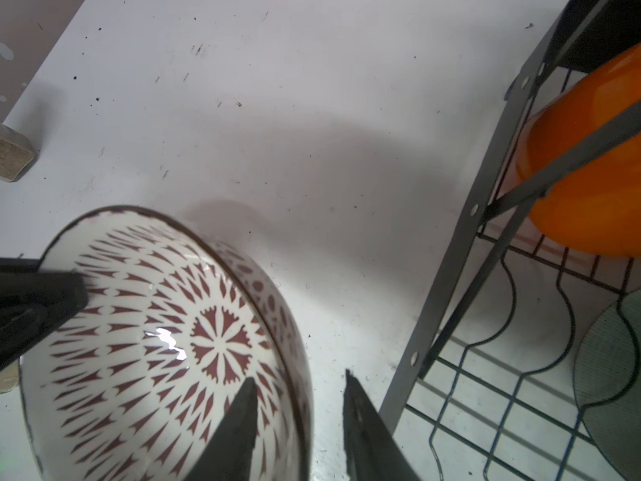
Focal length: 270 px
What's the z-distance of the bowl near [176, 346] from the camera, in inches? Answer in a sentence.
It's about 5.0 inches away.
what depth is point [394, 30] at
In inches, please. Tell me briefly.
11.2 inches, roughly.
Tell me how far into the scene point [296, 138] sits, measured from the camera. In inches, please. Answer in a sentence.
That's 10.8 inches.
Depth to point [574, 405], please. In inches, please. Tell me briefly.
Somewhere near 7.8 inches.
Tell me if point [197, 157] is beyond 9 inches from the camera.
Yes
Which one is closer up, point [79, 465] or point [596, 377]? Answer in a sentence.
The nearer one is point [79, 465].
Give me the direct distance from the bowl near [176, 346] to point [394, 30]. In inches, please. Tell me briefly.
Approximately 13.1 inches.
